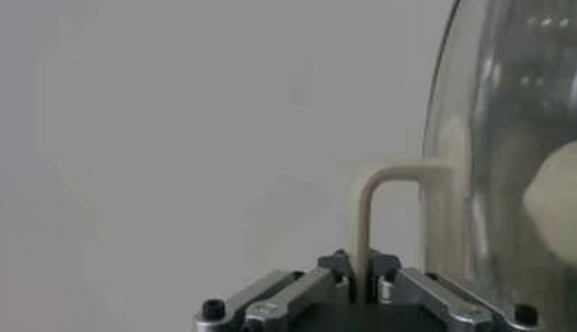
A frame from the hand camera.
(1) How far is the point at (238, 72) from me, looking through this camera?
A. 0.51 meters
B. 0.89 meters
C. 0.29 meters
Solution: A.
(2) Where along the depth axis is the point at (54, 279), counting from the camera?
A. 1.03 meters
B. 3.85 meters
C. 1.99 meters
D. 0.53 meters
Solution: D.
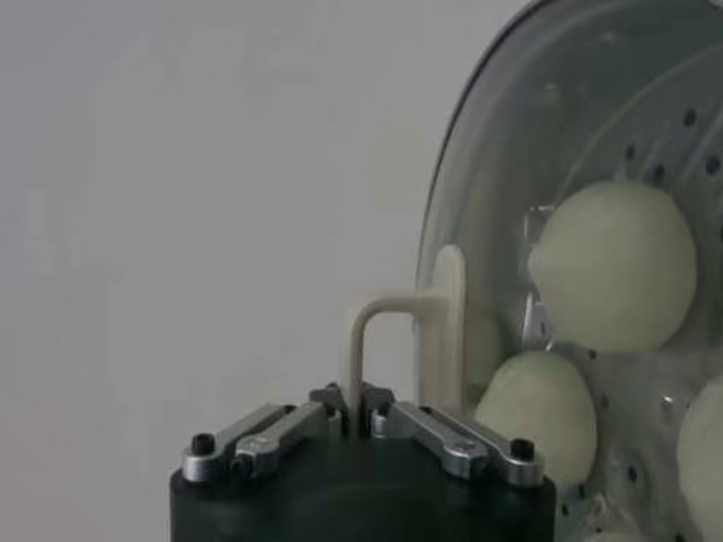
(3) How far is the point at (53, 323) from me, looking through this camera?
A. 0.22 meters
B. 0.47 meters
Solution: B.
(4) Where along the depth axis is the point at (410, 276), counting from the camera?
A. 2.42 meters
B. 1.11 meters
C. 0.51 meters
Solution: C.
